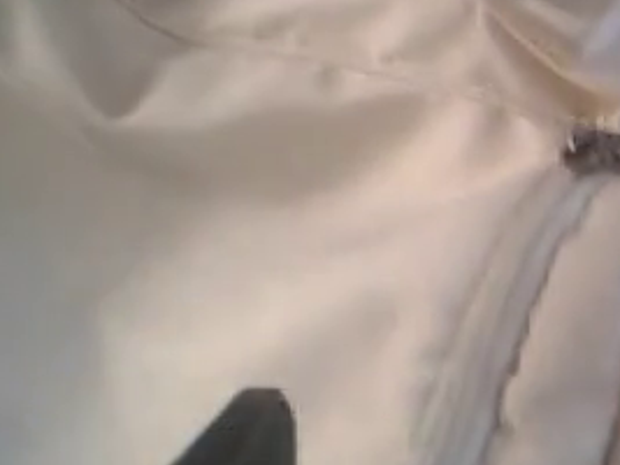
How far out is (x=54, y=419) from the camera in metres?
0.354

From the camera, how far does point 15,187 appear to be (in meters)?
0.394

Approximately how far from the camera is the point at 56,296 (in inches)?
14.66

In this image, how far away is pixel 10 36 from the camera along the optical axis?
38.1cm

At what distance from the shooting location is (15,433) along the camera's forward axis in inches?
14.06

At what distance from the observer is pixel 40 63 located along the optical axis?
1.216 feet

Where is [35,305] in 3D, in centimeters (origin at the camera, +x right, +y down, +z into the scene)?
(-8.4, 2.2, 37.5)

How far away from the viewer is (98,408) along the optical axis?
13.70 inches

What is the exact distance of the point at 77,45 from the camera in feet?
1.188

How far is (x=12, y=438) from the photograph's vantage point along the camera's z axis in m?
0.356

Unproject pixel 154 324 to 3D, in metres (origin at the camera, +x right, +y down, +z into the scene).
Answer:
(-0.044, 0.026, 0.343)

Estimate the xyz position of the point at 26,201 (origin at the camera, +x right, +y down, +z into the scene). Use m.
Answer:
(-0.091, -0.011, 0.390)
